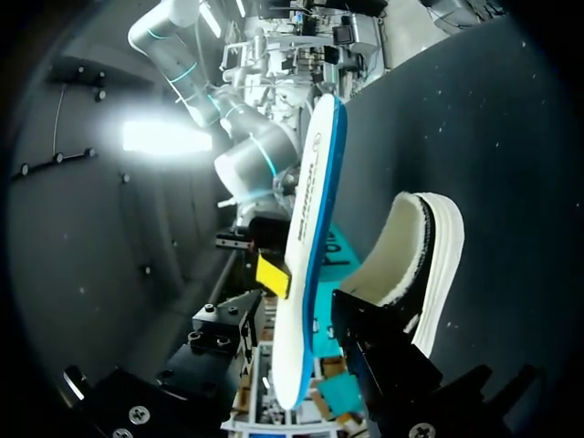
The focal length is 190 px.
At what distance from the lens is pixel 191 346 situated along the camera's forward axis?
6.1cm

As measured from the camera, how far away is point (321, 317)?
0.386m

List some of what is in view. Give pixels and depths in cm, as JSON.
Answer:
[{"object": "insole", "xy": [315, 182], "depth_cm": 10.3}]

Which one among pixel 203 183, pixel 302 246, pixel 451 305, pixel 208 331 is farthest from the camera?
pixel 203 183

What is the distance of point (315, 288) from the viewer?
0.091 metres

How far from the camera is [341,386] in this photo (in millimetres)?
1136

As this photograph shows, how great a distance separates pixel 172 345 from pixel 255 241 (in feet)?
10.950

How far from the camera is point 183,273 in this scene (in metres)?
3.363

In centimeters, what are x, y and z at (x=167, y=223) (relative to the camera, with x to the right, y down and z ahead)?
(-237.8, -2.9, 293.2)

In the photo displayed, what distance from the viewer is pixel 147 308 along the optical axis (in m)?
2.124

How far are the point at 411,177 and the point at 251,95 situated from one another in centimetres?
228.4

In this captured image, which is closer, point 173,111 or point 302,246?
point 302,246

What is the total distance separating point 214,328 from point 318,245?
6.3 cm

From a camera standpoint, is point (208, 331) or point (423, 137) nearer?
point (208, 331)

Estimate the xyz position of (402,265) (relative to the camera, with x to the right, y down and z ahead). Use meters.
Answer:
(0.089, 0.034, 0.144)

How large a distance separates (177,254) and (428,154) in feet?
13.157

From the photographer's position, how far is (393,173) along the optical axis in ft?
0.837

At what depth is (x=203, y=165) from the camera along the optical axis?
4.205 meters
